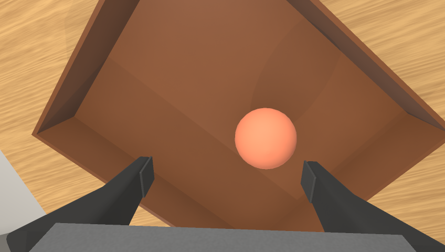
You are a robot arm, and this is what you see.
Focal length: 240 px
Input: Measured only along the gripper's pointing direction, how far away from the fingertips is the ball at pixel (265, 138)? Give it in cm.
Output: 5.2 centimetres.
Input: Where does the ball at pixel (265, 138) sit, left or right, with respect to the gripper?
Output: Right.
